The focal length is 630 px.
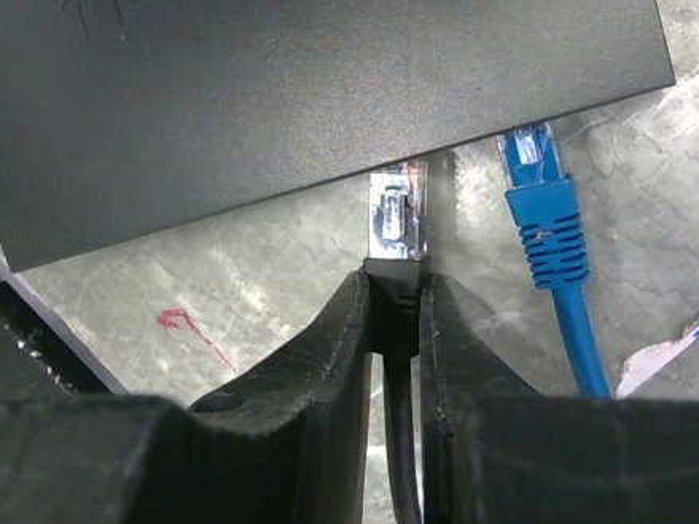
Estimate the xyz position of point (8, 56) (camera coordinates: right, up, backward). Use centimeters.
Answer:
(-8.0, 4.8, -15.2)

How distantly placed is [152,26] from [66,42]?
2.3cm

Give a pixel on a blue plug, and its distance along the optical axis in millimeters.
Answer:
(535, 175), 120 millimeters

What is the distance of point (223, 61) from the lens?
13.2 centimetres

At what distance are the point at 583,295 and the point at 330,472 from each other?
73 mm

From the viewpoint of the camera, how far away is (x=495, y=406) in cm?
3.4

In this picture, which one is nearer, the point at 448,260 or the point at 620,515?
the point at 620,515

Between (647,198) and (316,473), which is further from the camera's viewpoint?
(647,198)

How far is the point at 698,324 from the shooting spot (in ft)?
0.43

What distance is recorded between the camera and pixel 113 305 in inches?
7.50

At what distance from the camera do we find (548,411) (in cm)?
3.4

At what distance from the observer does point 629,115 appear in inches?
4.95

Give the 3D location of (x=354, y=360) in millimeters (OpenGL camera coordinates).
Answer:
(1, -16, -102)

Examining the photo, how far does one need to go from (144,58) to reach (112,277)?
73 millimetres

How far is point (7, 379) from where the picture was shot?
0.691ft

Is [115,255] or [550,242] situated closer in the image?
[550,242]

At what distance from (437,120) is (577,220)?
0.113ft

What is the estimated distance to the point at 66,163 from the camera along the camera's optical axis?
0.15 meters
